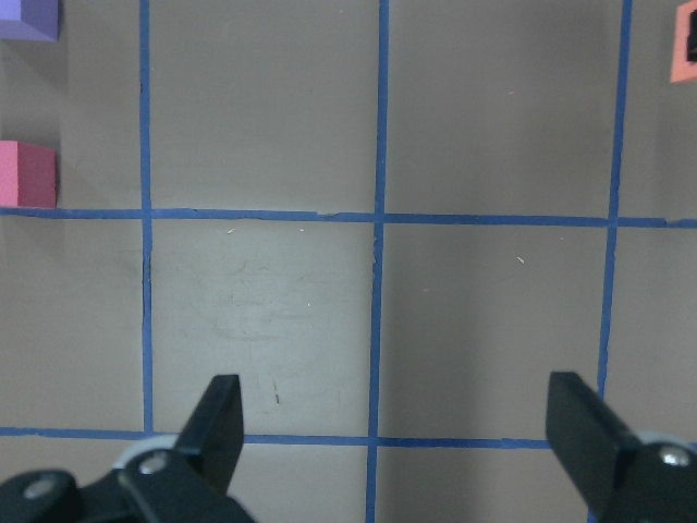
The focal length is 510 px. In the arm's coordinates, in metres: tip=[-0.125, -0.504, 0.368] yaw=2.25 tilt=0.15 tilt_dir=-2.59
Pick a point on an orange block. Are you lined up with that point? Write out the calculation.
Orange block: pixel (679, 73)
Going straight down, the gripper lands at: (370, 274)
Gap right in the image ≈ 0.247 m
Gap up in the image ≈ 0.169 m
Image right, in the arm's axes = (cos(yaw), sin(yaw)) = (cos(2.25), sin(2.25)) = (-0.628, 0.778)
Image up, in the arm's axes = (-sin(yaw), cos(yaw)) = (-0.778, -0.628)
Move = gap right · image right + gap up · image up = 0.247 · (-0.628, 0.778) + 0.169 · (-0.778, -0.628) = (-0.287, 0.086) m
Goal = tip + move = (-0.125, -0.504) + (-0.287, 0.086) = (-0.412, -0.418) m
Distance to move = √((-0.287)² + 0.086²) = 0.300 m
Lined up (within 0.02 m)? 0.300 ≥ 0.02, so no
